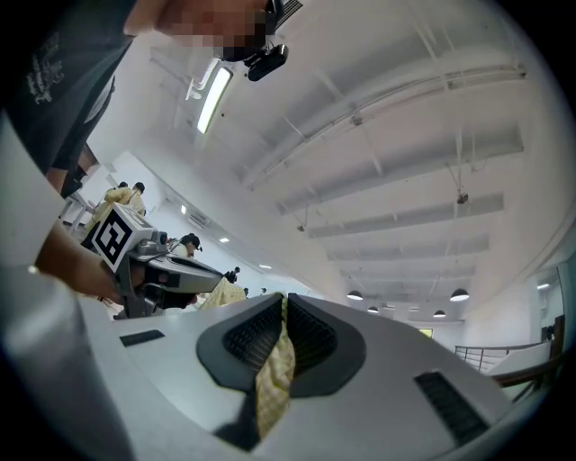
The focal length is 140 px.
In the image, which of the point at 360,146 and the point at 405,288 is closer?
the point at 360,146

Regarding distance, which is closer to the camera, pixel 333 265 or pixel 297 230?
pixel 297 230

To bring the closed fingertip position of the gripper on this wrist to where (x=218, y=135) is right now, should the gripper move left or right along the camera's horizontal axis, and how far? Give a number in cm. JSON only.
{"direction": "left", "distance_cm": 156.1}

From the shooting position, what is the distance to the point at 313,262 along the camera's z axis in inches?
201.14

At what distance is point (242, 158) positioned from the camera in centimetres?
289.6

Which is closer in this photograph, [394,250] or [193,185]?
[193,185]

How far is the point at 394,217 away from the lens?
2880mm

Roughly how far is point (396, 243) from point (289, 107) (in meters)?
4.449

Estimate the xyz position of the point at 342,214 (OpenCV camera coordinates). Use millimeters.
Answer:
(1506, -375, 3600)

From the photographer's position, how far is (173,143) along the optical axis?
2405mm

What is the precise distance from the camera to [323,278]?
5.406 meters

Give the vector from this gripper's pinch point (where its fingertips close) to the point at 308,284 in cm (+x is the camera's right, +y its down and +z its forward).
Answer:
(78.8, 210.6, 489.6)

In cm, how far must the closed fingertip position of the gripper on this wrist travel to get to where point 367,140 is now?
262.3

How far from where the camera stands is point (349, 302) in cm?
664.6

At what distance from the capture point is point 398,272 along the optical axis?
13.853 feet

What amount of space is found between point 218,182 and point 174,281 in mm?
3673

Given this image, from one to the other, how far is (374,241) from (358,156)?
2.873 meters

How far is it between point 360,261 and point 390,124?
14.336 ft

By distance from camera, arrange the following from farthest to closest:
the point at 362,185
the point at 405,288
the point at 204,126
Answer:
1. the point at 405,288
2. the point at 362,185
3. the point at 204,126

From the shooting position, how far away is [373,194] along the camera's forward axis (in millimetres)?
2671

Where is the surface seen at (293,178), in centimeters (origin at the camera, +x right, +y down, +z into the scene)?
(13.8, -117.8, 311.4)

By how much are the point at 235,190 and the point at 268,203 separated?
1.055 meters

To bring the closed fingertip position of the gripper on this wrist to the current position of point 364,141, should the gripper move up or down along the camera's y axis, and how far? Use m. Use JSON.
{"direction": "up", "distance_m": 1.488}

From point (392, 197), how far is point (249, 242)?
3.736 metres

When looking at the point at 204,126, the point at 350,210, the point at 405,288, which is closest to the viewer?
the point at 204,126

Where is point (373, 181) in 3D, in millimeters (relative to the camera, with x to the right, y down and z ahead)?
(1672, -913, 2313)

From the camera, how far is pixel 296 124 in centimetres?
191.3
